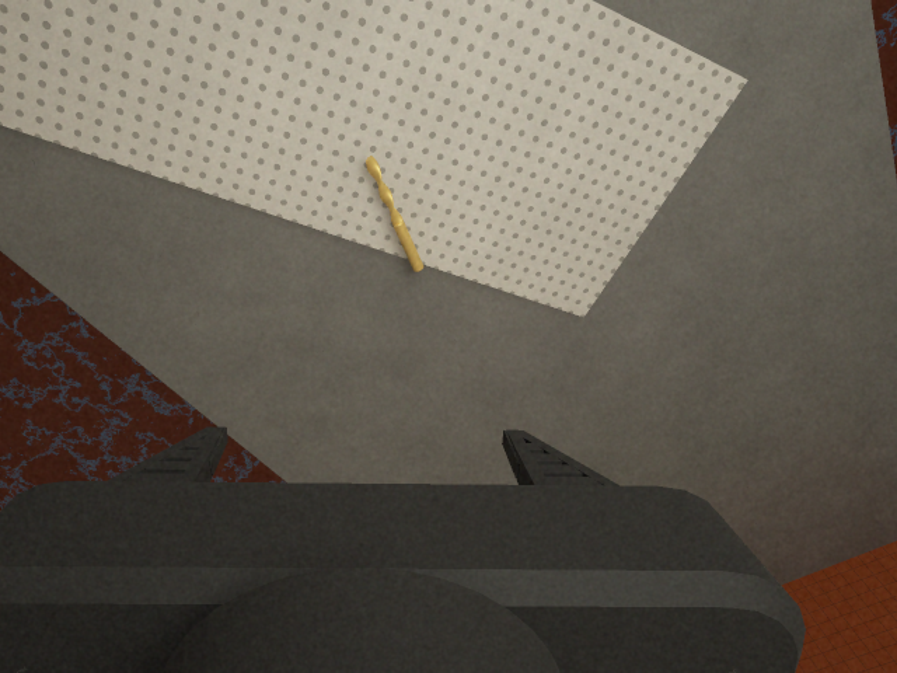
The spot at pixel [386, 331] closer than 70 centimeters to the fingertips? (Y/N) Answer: Y
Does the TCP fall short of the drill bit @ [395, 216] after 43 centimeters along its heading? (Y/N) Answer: N
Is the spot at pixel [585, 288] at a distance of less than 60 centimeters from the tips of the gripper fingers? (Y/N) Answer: Y
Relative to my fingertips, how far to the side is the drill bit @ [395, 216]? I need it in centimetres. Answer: 2 centimeters to the right
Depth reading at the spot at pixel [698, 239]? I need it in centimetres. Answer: ~47 centimeters
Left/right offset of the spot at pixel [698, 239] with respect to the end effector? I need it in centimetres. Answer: 27 centimeters to the right
